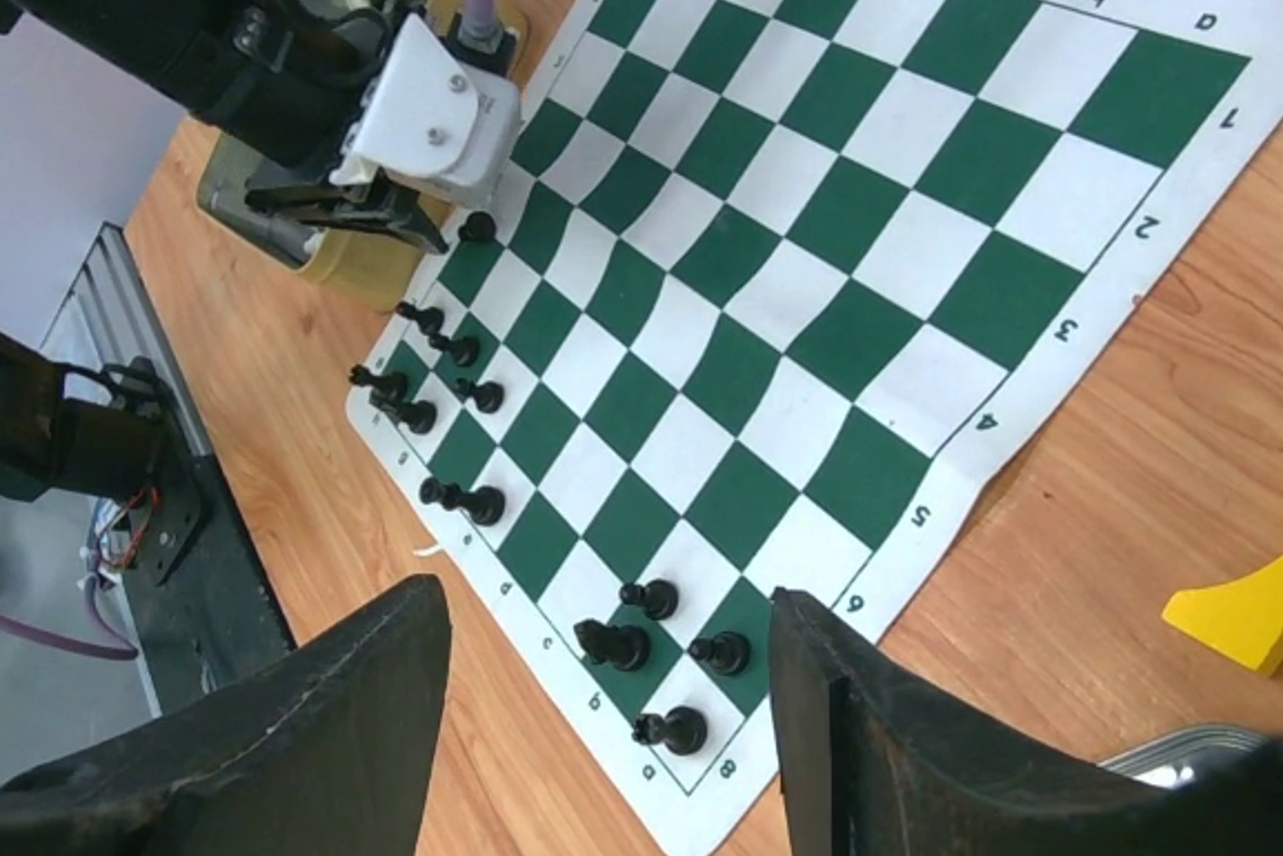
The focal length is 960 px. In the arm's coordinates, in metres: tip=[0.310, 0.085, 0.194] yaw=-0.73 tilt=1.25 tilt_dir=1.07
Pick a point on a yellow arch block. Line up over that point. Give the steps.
Yellow arch block: at (1244, 616)
Where the gripper would land: (976, 688)
Error right in the image ≈ 0.074 m
Error up in the image ≈ 0.010 m
Image right, in the arm's axes = (cos(yaw), sin(yaw)) = (cos(-0.73), sin(-0.73)) = (0.745, -0.667)
Image up, in the arm's axes = (-sin(yaw), cos(yaw)) = (0.667, 0.745)
Move = error right × image right + error up × image up = 0.074 × (0.745, -0.667) + 0.010 × (0.667, 0.745) = (0.062, -0.042) m
New position = tip + move = (0.310, 0.085) + (0.062, -0.042) = (0.372, 0.043) m
Length of the move = √(0.062² + (-0.042)²) = 0.075 m
Lined up before the move (within 0.02 m)? 0.075 ≥ 0.02, so no
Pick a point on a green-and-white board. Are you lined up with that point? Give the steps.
Green-and-white board: at (870, 172)
Where the gripper would land: (976, 688)
Error right in the image ≈ -0.017 m
Error up in the image ≈ 0.189 m
Image right, in the arm's axes = (cos(yaw), sin(yaw)) = (cos(-0.73), sin(-0.73)) = (0.745, -0.667)
Image up, in the arm's axes = (-sin(yaw), cos(yaw)) = (0.667, 0.745)
Move = error right × image right + error up × image up = -0.017 × (0.745, -0.667) + 0.189 × (0.667, 0.745) = (0.113, 0.152) m
New position = tip + move = (0.310, 0.085) + (0.113, 0.152) = (0.423, 0.237) m
Length of the move = √(0.113² + 0.152²) = 0.189 m
Lined up (within 0.02 m)? 0.189 ≥ 0.02, so no
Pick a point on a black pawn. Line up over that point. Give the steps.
Black pawn: at (674, 728)
Where the gripper would land: (976, 688)
Error right in the image ≈ -0.107 m
Error up in the image ≈ -0.008 m
Image right, in the arm's axes = (cos(yaw), sin(yaw)) = (cos(-0.73), sin(-0.73)) = (0.745, -0.667)
Image up, in the arm's axes = (-sin(yaw), cos(yaw)) = (0.667, 0.745)
Move = error right × image right + error up × image up = -0.107 × (0.745, -0.667) + (-0.008) × (0.667, 0.745) = (-0.085, 0.065) m
New position = tip + move = (0.310, 0.085) + (-0.085, 0.065) = (0.225, 0.150) m
Length of the move = √((-0.085)² + 0.065²) = 0.107 m
Lined up before the move (within 0.02 m)? 0.107 ≥ 0.02, so no
